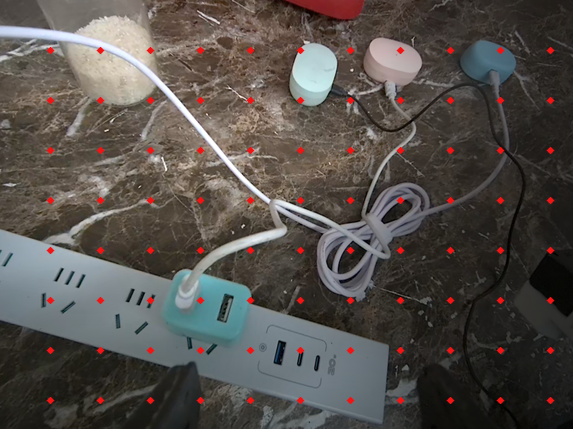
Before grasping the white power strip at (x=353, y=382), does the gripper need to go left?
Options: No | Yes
No

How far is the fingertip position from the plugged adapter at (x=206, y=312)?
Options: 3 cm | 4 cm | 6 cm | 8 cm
8 cm

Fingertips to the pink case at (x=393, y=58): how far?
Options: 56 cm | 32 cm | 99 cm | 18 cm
32 cm

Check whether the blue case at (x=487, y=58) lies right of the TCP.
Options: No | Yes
Yes

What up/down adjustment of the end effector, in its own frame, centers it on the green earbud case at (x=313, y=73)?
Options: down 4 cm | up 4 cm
up 4 cm

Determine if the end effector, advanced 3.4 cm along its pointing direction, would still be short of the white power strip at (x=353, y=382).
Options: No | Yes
Yes

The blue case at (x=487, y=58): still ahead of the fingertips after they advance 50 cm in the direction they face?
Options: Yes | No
No

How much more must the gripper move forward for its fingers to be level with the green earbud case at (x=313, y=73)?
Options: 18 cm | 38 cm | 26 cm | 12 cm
26 cm

